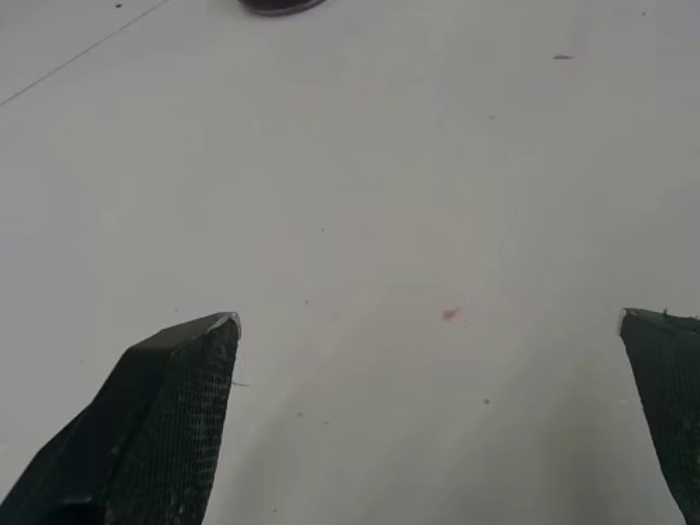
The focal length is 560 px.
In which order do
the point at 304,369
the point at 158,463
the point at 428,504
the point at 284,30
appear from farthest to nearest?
the point at 284,30, the point at 304,369, the point at 428,504, the point at 158,463

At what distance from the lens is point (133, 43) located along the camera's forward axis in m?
0.307

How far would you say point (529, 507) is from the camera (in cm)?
11.8

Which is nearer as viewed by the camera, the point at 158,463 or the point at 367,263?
the point at 158,463

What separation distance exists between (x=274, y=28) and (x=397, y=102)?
0.098 m

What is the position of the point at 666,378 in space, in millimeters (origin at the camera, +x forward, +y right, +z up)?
(80, 48, -18)

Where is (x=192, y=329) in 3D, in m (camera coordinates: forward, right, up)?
(0.088, -0.024, -0.011)

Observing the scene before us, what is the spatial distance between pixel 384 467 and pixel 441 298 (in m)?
0.052

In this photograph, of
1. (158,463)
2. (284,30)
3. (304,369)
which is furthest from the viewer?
(284,30)

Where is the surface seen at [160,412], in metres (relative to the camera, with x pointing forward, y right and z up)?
(0.070, -0.023, -0.019)

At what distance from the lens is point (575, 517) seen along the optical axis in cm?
11.2

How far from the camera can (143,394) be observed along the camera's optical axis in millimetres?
69

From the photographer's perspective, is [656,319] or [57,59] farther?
[57,59]

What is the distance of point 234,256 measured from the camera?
19.1 centimetres

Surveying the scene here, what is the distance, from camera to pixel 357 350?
0.518ft

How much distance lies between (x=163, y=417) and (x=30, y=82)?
0.294 m

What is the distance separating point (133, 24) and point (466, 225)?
24.5 centimetres

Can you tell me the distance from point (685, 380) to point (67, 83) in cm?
30.8

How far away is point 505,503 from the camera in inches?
4.78

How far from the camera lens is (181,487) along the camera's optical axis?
74 millimetres

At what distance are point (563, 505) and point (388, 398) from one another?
50mm

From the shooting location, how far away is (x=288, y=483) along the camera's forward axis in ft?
0.452
